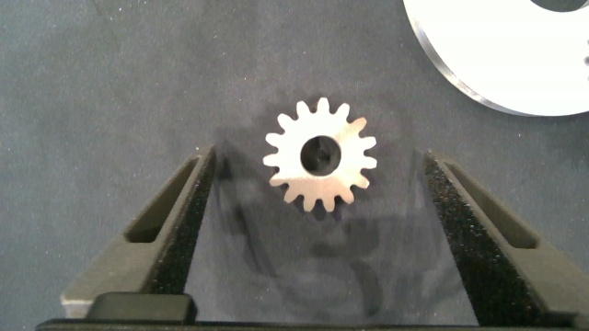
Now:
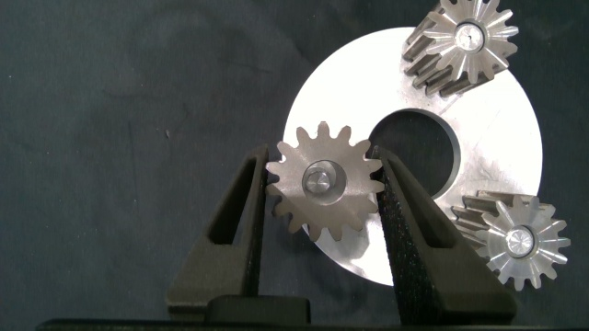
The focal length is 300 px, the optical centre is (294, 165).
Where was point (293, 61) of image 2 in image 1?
out of view
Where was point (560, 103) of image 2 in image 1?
out of view
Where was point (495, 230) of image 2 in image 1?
out of view
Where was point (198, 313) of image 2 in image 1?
on the gripper
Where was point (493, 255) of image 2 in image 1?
out of view
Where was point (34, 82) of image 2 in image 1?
out of view
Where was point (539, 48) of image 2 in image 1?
out of view
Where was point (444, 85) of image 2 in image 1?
out of view
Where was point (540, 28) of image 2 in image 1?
out of view
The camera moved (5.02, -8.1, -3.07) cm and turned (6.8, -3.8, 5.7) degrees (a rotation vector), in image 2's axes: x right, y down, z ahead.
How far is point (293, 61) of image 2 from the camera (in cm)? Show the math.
In image 1: out of view, so can't triangulate
Depth: about 17.0 cm
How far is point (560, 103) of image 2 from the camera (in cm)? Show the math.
In image 1: out of view, so can't triangulate
Depth: about 17.0 cm
